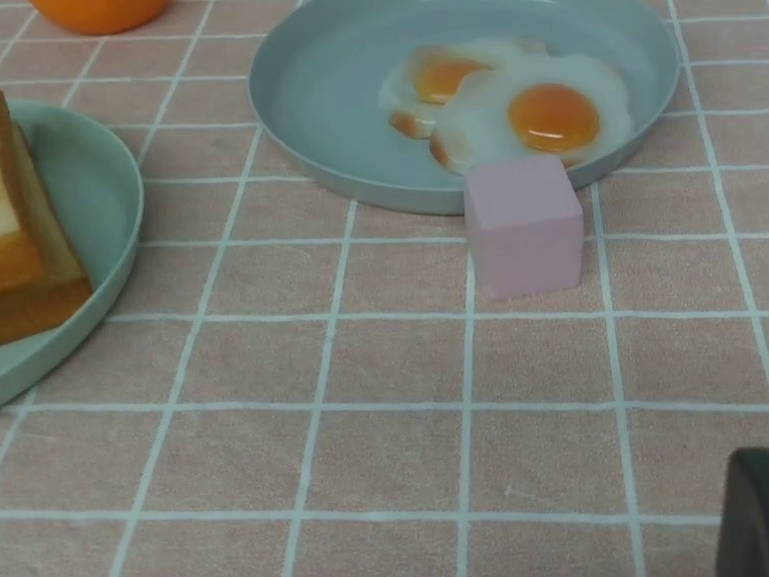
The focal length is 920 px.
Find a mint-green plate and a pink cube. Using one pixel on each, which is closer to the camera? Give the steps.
Mint-green plate: pixel (84, 159), depth ≈ 38.4 cm
Pink cube: pixel (524, 225), depth ≈ 29.8 cm
Compare the depths: 29.8 < 38.4
Closer to the camera: pink cube
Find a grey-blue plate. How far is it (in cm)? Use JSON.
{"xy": [327, 56], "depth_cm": 44.0}
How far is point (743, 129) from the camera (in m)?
0.387
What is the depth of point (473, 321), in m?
0.316
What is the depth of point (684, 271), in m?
0.327
